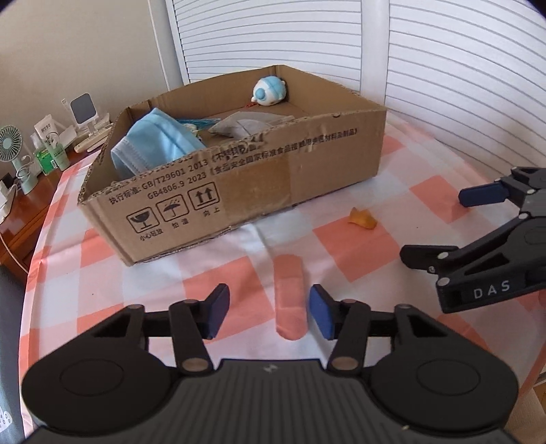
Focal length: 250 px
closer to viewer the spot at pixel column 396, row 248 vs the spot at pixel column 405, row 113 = spot at pixel column 396, row 248
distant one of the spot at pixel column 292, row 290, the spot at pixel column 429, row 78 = spot at pixel column 429, row 78
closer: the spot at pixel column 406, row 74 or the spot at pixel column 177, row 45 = spot at pixel column 406, row 74
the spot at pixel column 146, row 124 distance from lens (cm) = 17.1
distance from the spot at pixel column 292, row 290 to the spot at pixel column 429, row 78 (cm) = 39.6
